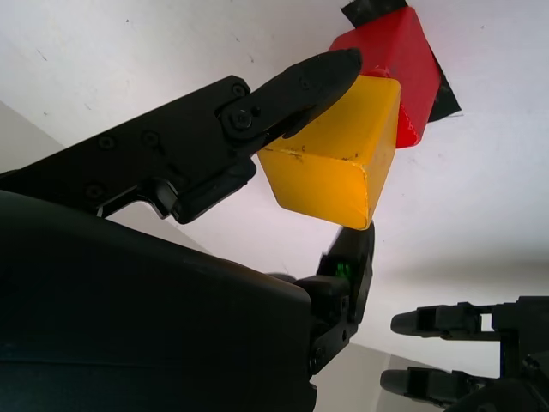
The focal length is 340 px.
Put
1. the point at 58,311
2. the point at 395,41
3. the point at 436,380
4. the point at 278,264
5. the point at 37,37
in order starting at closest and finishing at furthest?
1. the point at 58,311
2. the point at 395,41
3. the point at 436,380
4. the point at 37,37
5. the point at 278,264

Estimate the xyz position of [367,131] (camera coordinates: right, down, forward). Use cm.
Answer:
(3.1, -2.7, 12.0)

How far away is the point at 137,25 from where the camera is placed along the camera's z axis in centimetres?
24.7

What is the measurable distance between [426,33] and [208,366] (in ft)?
0.584

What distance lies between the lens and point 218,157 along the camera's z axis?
3.46 inches

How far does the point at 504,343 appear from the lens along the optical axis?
0.735 feet

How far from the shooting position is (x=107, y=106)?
37.2cm

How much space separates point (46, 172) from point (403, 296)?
446 millimetres

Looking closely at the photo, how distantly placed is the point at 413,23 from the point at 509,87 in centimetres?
6.1

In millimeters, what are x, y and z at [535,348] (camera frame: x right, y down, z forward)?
(151, 84, 199)

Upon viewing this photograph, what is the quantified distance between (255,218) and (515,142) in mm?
318

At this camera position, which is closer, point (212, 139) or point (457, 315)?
point (212, 139)

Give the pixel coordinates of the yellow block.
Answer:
(334, 158)

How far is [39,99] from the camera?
0.437 meters

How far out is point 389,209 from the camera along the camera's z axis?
0.299 metres

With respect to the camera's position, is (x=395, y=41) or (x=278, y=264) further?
(x=278, y=264)

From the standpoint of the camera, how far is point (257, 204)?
41.7 centimetres

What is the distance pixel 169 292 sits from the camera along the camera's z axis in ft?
0.202
